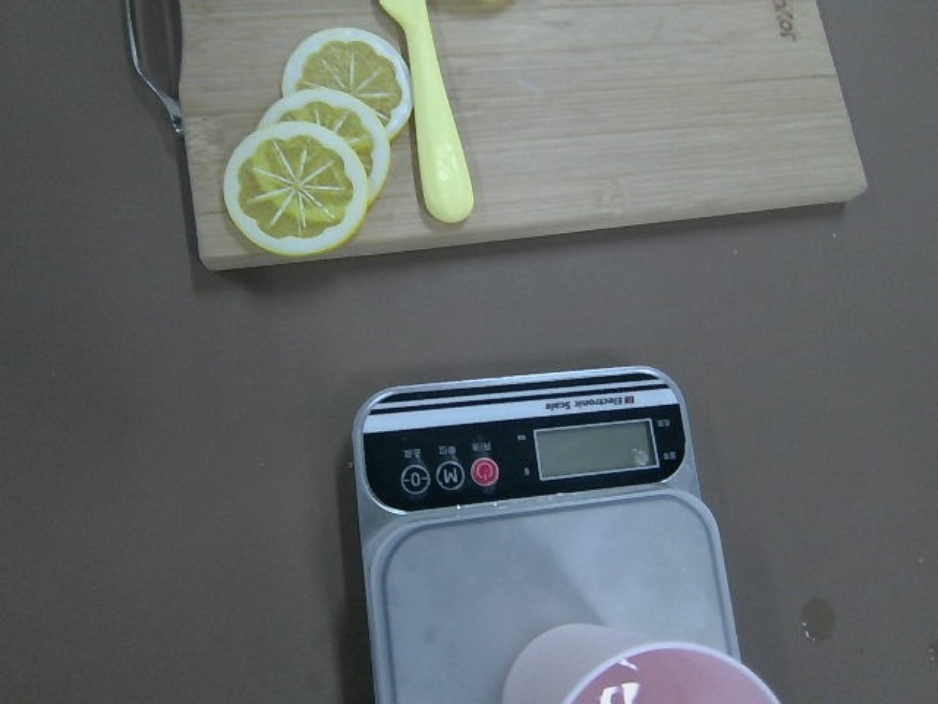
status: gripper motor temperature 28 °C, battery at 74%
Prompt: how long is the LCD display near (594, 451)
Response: 5.3 cm.

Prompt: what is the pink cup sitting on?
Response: the electronic scale

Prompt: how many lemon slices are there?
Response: there are three lemon slices.

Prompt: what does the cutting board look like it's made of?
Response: wood or bamboo

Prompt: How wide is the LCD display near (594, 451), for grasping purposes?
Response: 2.2 cm.

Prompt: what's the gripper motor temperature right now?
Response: 28 °C

